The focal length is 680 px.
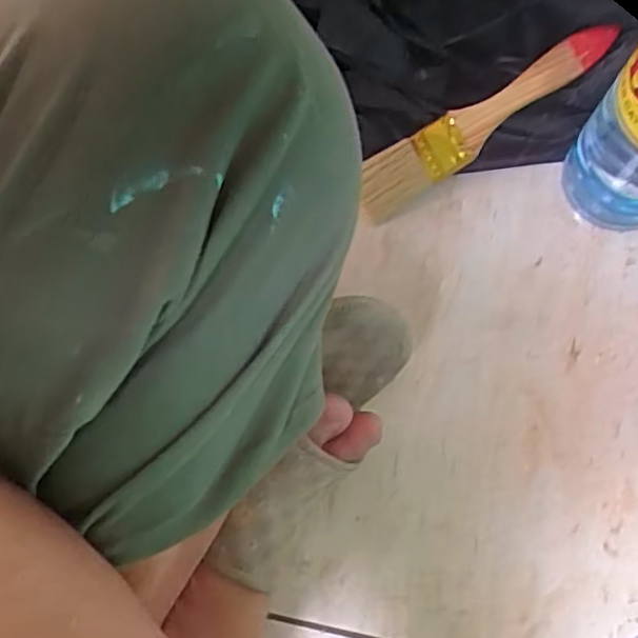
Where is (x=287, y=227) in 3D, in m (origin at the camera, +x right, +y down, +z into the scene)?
(-0.009, -0.026, 0.194)

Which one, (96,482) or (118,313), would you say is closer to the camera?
(118,313)

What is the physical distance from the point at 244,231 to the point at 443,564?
0.857 feet

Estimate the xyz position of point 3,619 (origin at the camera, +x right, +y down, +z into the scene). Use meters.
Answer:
(-0.080, 0.077, 0.174)

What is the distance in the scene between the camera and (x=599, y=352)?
401 mm

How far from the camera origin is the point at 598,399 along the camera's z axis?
0.39 m

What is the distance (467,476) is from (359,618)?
0.10 meters

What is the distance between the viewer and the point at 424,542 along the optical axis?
37.6 cm

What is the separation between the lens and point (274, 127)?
0.592 feet

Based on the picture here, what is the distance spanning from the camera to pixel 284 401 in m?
0.23

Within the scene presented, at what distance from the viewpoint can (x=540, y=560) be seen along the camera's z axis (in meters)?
0.37

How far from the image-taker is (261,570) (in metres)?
0.31

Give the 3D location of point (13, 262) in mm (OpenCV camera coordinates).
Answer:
(-77, -14, 172)

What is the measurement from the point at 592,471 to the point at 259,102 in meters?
0.30

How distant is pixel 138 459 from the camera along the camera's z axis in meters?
0.20

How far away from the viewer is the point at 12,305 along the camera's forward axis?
0.571 feet

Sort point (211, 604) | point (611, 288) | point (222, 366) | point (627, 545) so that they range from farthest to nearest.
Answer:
1. point (611, 288)
2. point (627, 545)
3. point (211, 604)
4. point (222, 366)

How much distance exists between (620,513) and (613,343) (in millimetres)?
96

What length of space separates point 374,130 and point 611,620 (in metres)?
0.32

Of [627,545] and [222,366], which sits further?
[627,545]

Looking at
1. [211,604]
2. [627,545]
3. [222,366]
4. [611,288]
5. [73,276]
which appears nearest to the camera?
[73,276]

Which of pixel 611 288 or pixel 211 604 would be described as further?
pixel 611 288

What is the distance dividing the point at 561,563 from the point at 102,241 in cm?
31.4
